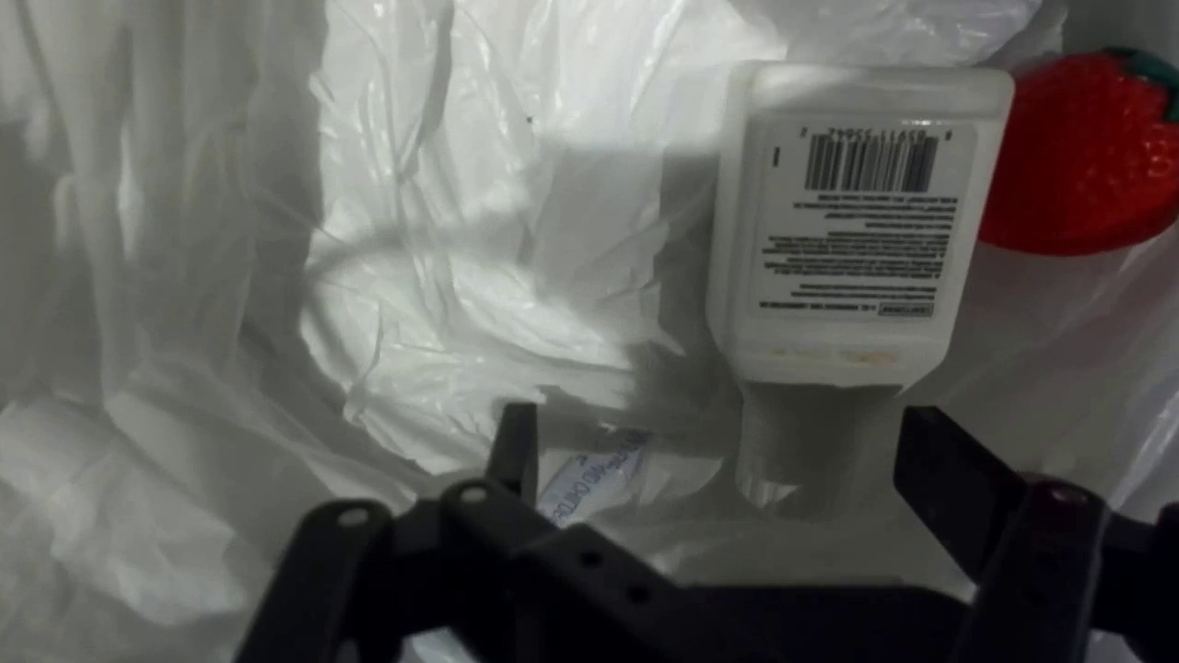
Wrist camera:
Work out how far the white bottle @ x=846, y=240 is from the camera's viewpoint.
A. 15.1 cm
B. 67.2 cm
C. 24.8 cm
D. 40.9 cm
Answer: A
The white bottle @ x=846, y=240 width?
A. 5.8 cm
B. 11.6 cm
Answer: A
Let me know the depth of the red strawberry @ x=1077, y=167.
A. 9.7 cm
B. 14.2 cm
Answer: B
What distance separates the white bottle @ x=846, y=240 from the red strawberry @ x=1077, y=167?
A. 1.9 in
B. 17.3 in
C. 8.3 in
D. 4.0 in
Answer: A
